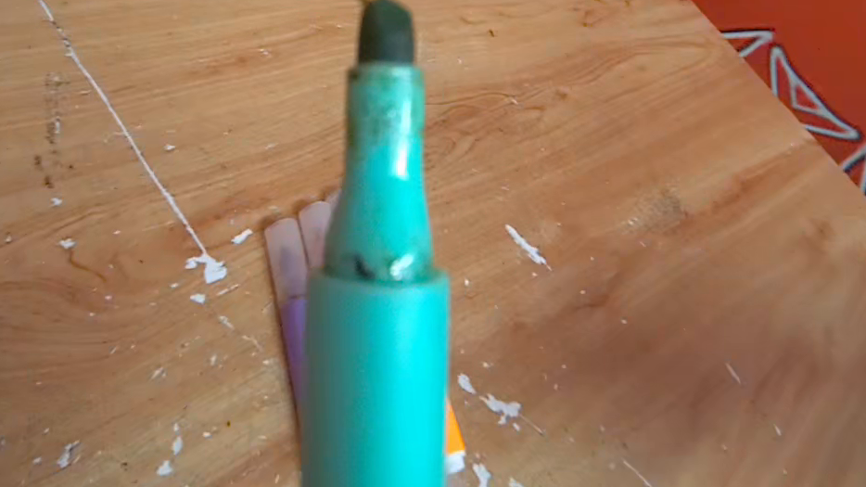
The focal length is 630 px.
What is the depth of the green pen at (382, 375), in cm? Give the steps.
Real size: about 1.3 cm
Edges: (307, 374), (446, 376)
Size in the image = sqrt((446 - 307)^2 + (376 - 374)^2) = 139 px
Depth = focal length * real size / size in the image = 630 * 1.3 / 139 = 5.9 cm
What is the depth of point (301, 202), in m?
0.301
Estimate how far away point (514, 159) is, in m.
0.379
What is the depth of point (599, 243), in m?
0.368
